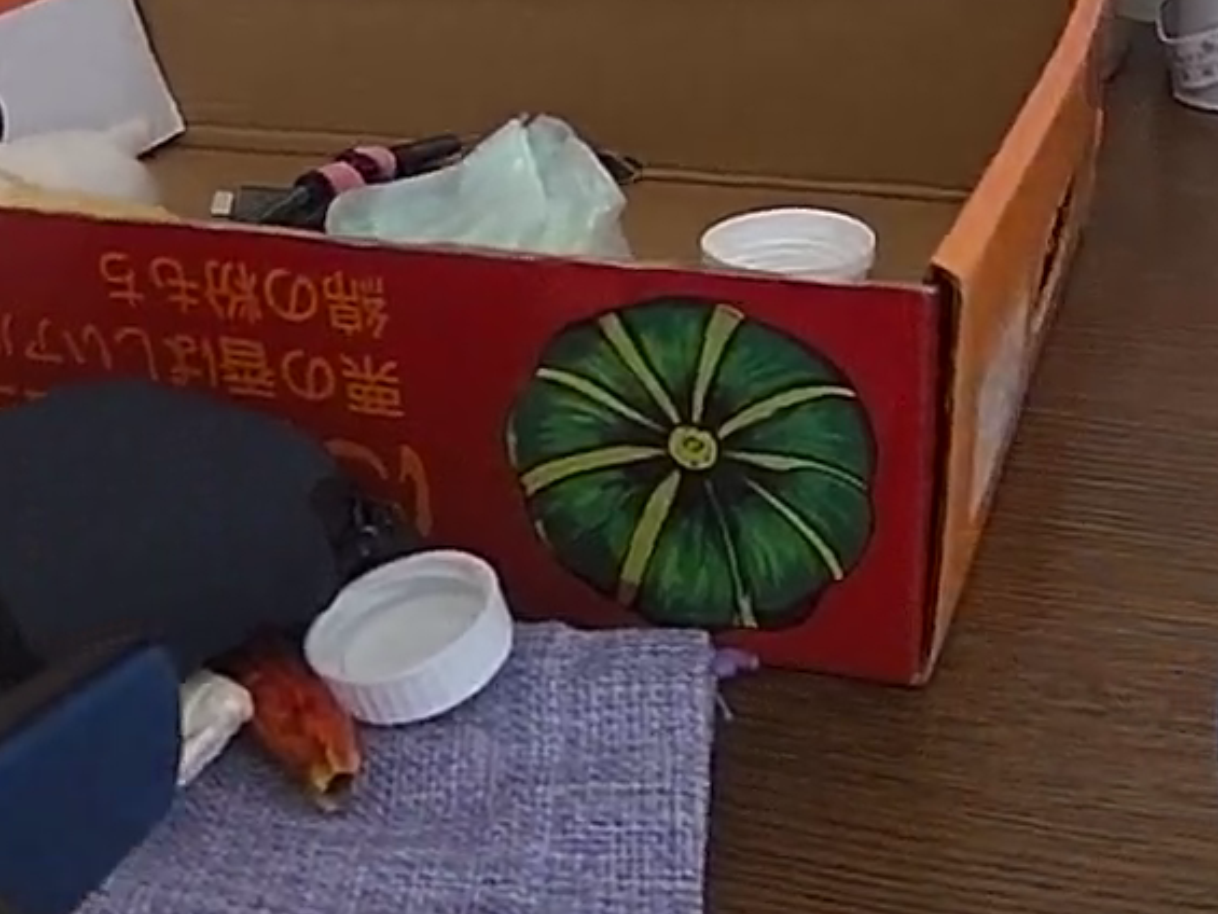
Q1. Should the white cap at (408,639) be moved right or left so that it lands in the horizontal middle of the photo?
A1. Right

Q2. Which direction in the image, down or up, should the purple pouch be moved toward the white cap at (408,639)?
A2. Up

Q3. Does the white cap at (408,639) have a width below 6 cm?
A3. Yes

